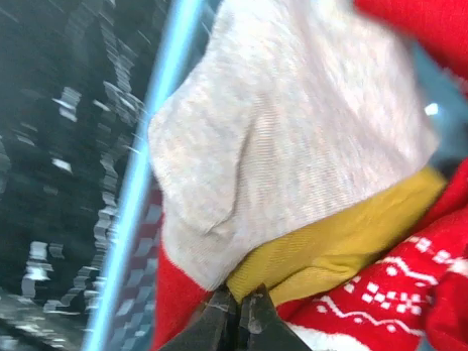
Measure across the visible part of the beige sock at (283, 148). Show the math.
Real size ≈ 6.4 cm
Edges: (213, 24), (323, 218)
Size in pixels = √((323 - 213)² + (218 - 24)²) = 223 px
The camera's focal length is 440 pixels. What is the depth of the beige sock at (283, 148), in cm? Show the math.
Distance = focal length · real size / size in pixels = 440 · 6.4 / 223 = 12.6 cm
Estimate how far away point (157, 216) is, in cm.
17.9
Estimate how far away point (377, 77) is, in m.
0.139
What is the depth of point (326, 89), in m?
0.129
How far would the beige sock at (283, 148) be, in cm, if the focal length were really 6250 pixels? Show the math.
Distance = focal length · real size / size in pixels = 6250 · 6.4 / 223 = 179.4 cm
